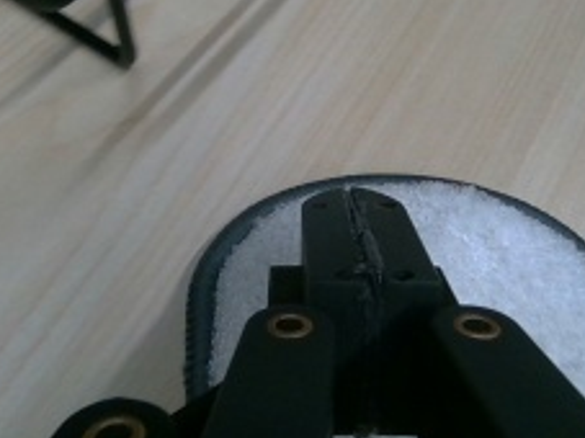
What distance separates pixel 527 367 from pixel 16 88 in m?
0.133

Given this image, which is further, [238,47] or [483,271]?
[238,47]

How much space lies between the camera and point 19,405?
11.4 centimetres

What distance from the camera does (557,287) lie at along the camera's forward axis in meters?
0.119

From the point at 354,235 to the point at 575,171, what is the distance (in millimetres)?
94

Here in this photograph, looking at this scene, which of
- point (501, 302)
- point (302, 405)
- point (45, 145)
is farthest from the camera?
point (45, 145)

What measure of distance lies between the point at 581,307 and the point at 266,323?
0.077m

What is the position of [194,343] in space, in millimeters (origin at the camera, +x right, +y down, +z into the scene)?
(-18, 23, 106)

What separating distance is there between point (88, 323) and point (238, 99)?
0.221 feet

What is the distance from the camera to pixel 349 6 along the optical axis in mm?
166

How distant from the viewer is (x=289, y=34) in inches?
6.25

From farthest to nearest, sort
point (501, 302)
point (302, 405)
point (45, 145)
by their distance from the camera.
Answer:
point (45, 145) → point (501, 302) → point (302, 405)

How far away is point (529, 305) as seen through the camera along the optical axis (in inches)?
4.52

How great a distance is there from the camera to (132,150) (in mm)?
138

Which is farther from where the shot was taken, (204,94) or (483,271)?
(204,94)

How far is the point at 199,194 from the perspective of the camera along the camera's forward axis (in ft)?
0.447

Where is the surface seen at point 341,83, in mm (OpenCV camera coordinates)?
(14, -38, 154)

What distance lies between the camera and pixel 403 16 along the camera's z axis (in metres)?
0.167

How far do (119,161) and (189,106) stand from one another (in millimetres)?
23

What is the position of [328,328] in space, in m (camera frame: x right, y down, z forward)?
(0.005, 0.014, 0.071)

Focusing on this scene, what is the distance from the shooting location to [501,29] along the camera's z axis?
0.170 meters

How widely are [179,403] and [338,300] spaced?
0.046 m

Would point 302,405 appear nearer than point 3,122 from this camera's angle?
Yes
